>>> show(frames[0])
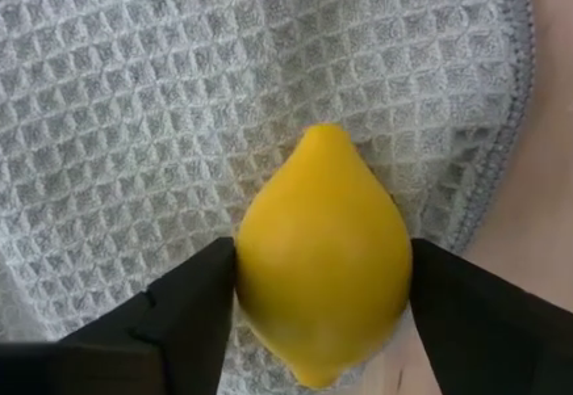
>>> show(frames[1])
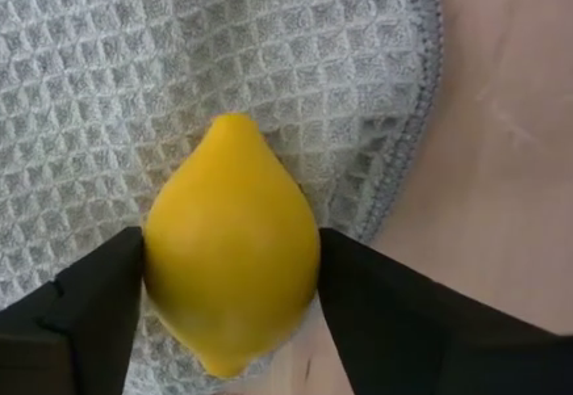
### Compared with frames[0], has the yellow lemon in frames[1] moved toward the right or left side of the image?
Left

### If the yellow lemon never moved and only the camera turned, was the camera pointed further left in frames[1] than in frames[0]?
No

